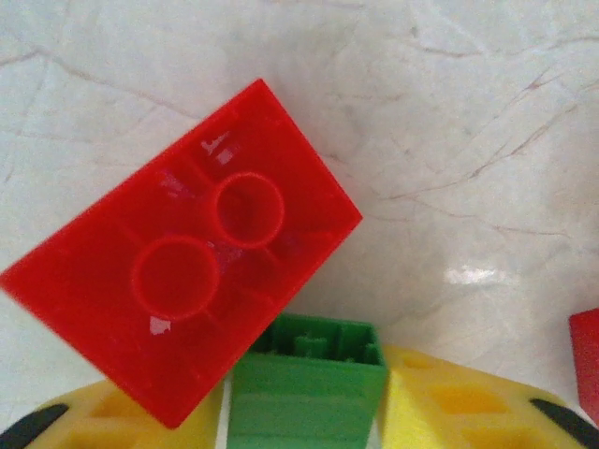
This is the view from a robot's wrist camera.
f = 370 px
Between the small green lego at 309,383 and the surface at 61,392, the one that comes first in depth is the small green lego at 309,383.
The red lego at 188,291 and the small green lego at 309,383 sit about thirty-six millimetres from each other.
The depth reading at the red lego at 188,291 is fifty-four millimetres.
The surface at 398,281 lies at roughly eighty-three millimetres from the camera.
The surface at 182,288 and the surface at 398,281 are fifty millimetres apart.
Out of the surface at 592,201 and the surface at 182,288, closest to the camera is the surface at 182,288.
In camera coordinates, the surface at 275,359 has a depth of seventy-three millimetres.
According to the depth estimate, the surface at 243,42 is sixty-six millimetres from the camera.
